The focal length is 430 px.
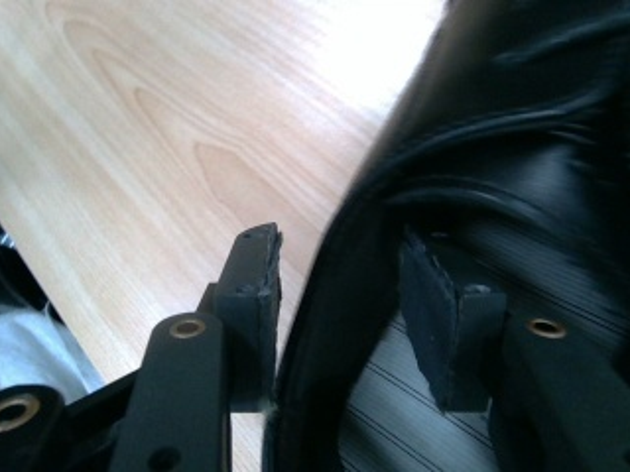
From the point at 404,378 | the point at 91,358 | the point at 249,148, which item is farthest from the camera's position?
the point at 91,358

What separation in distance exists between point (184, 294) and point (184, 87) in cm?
11.0

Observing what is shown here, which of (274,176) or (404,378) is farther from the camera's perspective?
(274,176)

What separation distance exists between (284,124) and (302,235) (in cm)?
5.4

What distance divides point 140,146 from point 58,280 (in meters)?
0.094

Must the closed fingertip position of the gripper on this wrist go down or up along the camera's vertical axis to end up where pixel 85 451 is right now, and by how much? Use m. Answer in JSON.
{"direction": "down", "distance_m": 0.023}

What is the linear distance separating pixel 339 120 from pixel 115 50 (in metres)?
0.157

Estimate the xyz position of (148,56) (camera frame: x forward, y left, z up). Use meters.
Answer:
(0.242, 0.095, 0.103)

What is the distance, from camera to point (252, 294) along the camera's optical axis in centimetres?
7.4

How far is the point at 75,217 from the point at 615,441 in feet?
0.873

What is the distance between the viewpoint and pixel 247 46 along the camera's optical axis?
8.53 inches

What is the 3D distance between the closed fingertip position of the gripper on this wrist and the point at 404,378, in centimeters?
7.5

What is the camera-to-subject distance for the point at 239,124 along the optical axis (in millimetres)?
212

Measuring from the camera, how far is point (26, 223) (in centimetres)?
26.3

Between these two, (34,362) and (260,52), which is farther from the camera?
(34,362)

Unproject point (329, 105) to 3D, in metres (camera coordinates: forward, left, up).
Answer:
(0.195, -0.007, 0.060)

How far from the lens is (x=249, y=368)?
0.076 m

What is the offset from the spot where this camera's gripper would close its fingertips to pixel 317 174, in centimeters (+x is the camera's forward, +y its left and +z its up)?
(8.0, 0.5, 3.4)

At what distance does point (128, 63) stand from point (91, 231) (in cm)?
10.0

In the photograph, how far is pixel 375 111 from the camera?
186 mm

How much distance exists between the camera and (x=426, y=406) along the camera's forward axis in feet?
0.525

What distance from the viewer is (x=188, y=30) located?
0.233m

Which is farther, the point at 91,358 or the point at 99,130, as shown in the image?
the point at 99,130

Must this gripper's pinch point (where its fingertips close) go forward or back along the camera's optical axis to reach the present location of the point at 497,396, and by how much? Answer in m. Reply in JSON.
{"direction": "back", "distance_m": 0.042}

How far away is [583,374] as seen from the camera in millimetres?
59

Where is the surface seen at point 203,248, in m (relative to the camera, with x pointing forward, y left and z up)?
(0.210, 0.055, -0.006)

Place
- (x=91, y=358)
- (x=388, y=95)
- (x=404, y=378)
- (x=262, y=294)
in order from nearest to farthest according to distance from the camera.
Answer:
1. (x=262, y=294)
2. (x=404, y=378)
3. (x=388, y=95)
4. (x=91, y=358)
